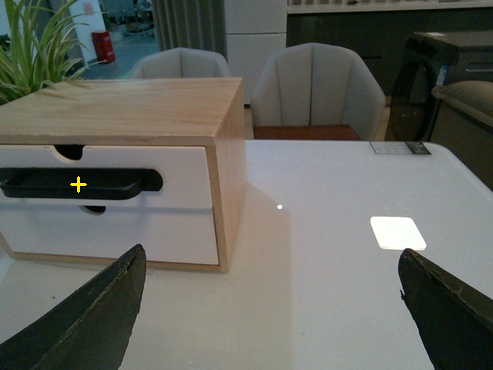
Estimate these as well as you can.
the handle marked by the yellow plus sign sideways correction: 194mm left
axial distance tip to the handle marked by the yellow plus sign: 217mm
